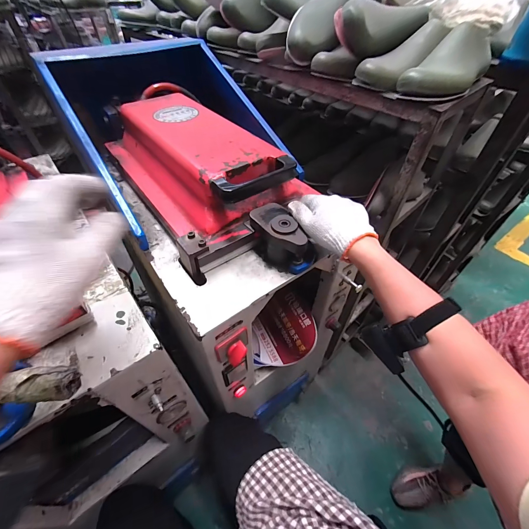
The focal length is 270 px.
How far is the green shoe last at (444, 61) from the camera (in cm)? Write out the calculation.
Edge pixels: (408, 95), (483, 28)
True size ≈ 17.5 cm
Apparent size = √((483 - 408)² + (95 - 28)²) = 101 px
Depth = focal length · true size / apparent size = 270 · 17.5 / 101 = 46.8 cm
